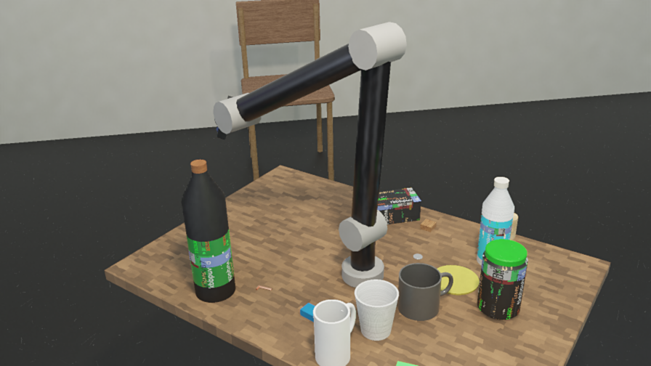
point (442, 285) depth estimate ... 1315 millimeters
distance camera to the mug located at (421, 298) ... 1192 millimeters
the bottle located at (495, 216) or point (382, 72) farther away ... the bottle located at (495, 216)
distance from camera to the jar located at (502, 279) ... 1164 millimeters
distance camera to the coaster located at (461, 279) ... 1330 millimeters
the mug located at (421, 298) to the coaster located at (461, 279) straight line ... 178 millimeters
